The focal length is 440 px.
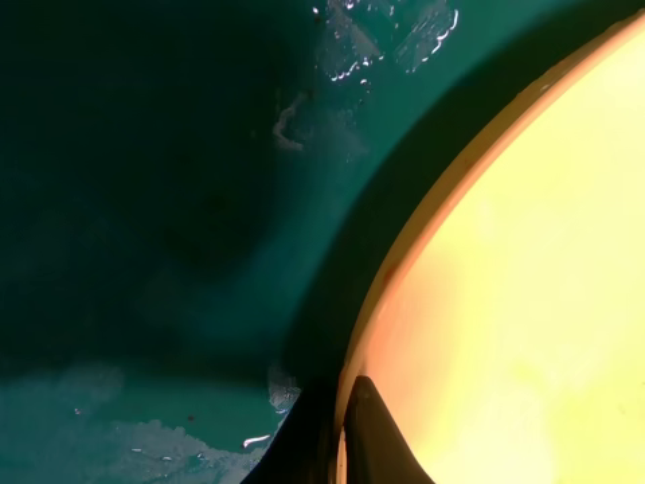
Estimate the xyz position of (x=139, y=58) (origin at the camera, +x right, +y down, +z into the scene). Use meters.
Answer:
(-0.027, -0.027, 0.065)

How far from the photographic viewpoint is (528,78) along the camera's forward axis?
7.8 centimetres

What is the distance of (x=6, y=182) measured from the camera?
0.07 metres

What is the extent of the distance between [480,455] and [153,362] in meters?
0.09

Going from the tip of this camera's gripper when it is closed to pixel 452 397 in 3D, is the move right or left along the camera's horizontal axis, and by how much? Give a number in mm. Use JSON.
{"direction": "right", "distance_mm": 29}

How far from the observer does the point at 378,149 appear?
7.8 centimetres

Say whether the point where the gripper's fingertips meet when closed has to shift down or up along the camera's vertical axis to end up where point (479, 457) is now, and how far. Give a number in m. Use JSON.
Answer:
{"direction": "down", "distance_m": 0.025}

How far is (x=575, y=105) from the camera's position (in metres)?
0.08

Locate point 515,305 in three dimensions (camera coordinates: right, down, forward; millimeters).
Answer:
(44, 15, 98)

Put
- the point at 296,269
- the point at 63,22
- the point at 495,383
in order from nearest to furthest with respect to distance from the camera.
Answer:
the point at 63,22, the point at 296,269, the point at 495,383

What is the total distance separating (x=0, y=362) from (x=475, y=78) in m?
0.10

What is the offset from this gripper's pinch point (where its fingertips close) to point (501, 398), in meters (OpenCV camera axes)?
(0.044, 0.006, 0.015)

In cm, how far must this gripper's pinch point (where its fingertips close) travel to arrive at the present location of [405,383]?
1.7

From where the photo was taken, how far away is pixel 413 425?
0.11 meters

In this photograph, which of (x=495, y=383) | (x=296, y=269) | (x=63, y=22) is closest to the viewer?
(x=63, y=22)

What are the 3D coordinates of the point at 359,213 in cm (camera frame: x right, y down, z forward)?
(0.7, -0.5, 8.2)

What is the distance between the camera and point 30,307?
0.253 feet

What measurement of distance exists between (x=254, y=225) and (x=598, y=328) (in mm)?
90

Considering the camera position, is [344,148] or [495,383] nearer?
[344,148]

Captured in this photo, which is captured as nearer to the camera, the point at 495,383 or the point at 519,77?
the point at 519,77

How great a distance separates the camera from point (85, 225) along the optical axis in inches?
2.89

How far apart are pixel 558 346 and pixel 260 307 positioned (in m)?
0.07

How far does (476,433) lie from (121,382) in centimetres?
8.7

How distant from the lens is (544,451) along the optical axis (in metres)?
0.12

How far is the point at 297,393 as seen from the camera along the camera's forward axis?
0.10m
